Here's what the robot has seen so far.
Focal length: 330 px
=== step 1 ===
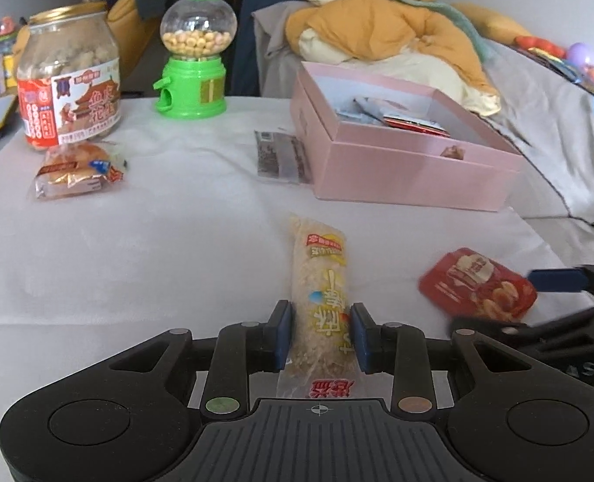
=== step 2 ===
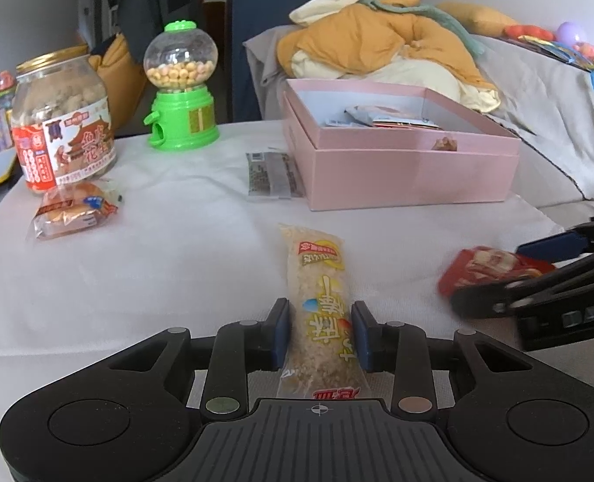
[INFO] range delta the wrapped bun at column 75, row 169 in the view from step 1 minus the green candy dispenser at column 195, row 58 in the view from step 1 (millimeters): -105
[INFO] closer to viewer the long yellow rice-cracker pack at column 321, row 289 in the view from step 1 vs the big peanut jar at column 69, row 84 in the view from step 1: long yellow rice-cracker pack
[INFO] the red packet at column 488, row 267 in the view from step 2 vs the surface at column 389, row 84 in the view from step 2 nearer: red packet at column 488, row 267 in the view from step 2
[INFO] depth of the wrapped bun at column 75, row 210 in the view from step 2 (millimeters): 210
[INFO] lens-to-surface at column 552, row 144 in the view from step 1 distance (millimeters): 712
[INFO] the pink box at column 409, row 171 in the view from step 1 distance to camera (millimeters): 250
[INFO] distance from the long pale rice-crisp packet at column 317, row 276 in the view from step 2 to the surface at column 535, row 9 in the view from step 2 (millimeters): 1398
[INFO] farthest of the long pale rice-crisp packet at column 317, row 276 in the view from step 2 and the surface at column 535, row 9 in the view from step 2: surface at column 535, row 9 in the view from step 2
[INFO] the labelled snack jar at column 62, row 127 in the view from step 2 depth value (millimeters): 237
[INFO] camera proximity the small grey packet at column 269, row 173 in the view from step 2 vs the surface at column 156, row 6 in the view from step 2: small grey packet at column 269, row 173 in the view from step 2
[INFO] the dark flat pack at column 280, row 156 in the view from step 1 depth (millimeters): 279
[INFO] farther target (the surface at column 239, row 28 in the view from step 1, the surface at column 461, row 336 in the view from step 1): surface at column 239, row 28 in the view from step 1
